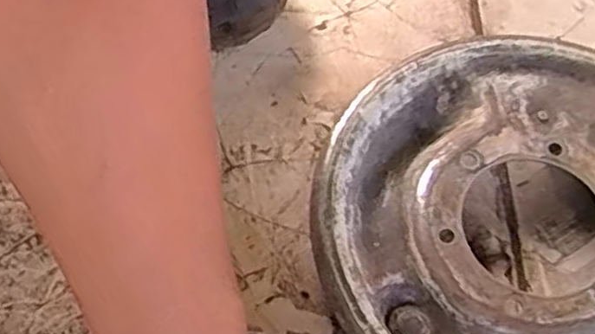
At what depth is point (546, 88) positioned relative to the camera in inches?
19.47

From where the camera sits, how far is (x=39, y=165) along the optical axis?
0.222 metres

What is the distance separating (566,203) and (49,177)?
0.386m

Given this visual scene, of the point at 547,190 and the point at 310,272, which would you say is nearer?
the point at 310,272

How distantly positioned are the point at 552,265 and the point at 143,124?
1.156ft

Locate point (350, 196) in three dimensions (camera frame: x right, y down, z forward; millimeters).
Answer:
(33, 20, 451)

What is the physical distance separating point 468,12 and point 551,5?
69 millimetres

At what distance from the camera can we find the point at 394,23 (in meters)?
0.576

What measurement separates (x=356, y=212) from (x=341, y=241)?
0.108 ft

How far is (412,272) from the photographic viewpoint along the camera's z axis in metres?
0.435

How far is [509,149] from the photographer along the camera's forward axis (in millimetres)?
472

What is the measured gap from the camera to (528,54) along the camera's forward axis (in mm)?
504

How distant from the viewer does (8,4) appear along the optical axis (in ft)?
0.665

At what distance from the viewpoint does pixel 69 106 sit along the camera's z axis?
213 millimetres

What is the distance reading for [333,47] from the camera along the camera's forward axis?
0.556 metres

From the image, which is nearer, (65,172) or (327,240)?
(65,172)

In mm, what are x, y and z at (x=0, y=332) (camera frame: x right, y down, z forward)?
(-184, 102, 407)

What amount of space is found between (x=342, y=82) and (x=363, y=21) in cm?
6.8

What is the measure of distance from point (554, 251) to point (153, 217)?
1.122 ft

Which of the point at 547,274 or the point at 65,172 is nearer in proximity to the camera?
the point at 65,172

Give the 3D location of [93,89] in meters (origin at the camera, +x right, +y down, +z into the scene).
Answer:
(-0.063, -0.024, 0.212)

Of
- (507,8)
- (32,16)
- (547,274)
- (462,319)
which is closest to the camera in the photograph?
(32,16)

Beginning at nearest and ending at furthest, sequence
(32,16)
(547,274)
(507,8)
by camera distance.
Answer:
1. (32,16)
2. (547,274)
3. (507,8)
